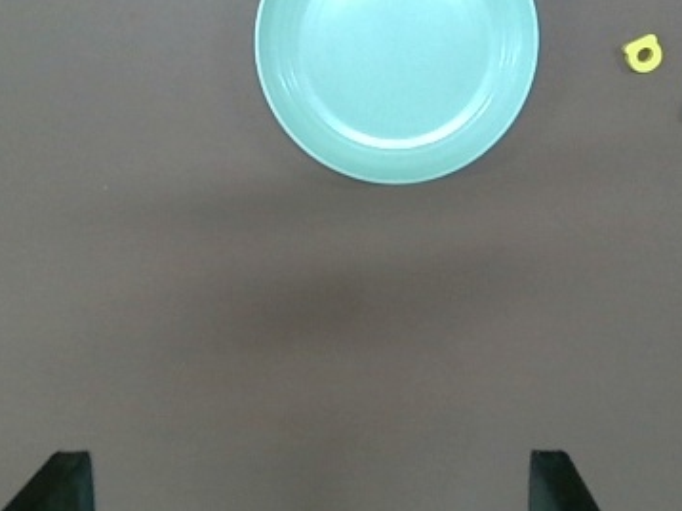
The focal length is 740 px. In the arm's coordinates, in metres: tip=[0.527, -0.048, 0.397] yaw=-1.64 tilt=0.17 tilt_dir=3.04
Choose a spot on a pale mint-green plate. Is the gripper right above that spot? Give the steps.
Pale mint-green plate: pixel (399, 40)
Going straight down, the gripper lands at: (348, 136)
Offset right in the image ~ 0.038 m
Offset up in the image ~ 0.068 m
Image right, in the arm's axes = (cos(yaw), sin(yaw)) = (cos(-1.64), sin(-1.64)) = (-0.069, -0.998)
Image up, in the arm's axes = (-sin(yaw), cos(yaw)) = (0.998, -0.069)
Move = offset right * image right + offset up * image up = 0.038 * (-0.069, -0.998) + 0.068 * (0.998, -0.069) = (0.065, -0.043) m
New position = tip + move = (0.527, -0.048) + (0.065, -0.043) = (0.592, -0.091) m
Distance to move = sqrt(0.065**2 + (-0.043)**2) = 0.078 m
Lined up (within 0.02 m)? 0.078 >= 0.02, so no
